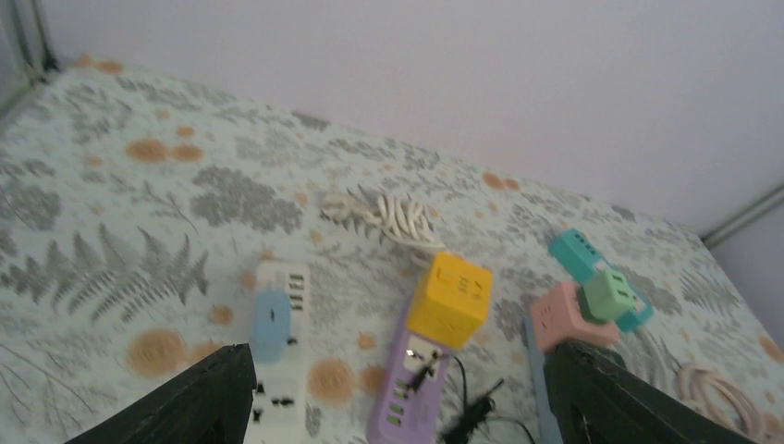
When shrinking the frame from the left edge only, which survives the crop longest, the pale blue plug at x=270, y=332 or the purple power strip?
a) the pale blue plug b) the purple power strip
b) the purple power strip
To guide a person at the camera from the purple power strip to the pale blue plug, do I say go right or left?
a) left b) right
a) left
